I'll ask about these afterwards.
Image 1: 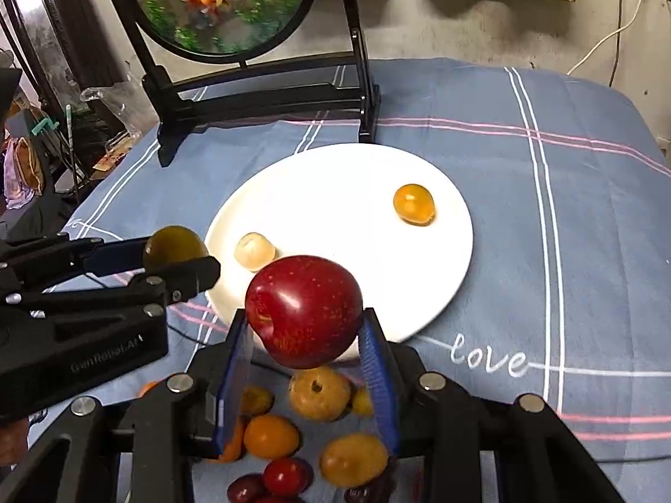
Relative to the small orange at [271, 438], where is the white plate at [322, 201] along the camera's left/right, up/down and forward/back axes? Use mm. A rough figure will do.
Right 43 mm / up 179 mm / forward 165 mm.
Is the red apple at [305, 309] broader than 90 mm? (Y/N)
N.
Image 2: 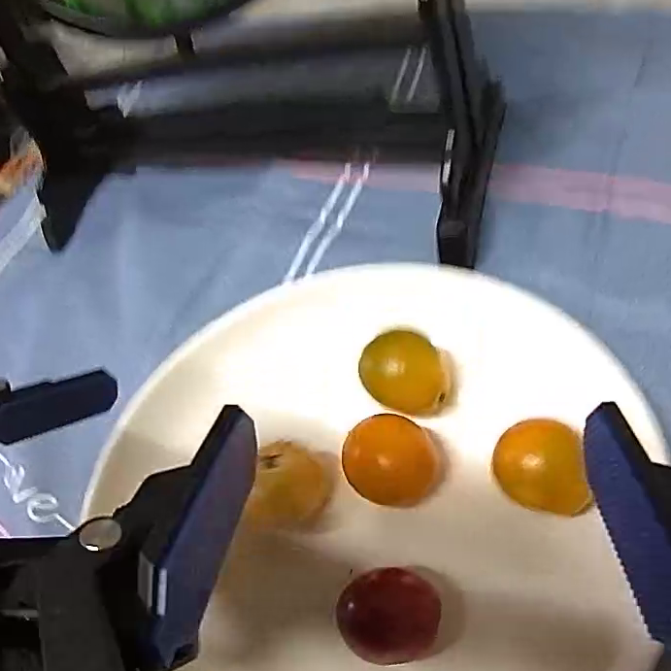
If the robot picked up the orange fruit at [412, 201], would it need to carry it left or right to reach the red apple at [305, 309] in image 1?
Left.
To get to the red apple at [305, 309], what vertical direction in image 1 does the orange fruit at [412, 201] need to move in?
Down.
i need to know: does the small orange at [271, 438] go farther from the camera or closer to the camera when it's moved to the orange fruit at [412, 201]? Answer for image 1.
Farther.
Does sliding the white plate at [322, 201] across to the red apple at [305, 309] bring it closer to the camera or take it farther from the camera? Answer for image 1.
Closer.
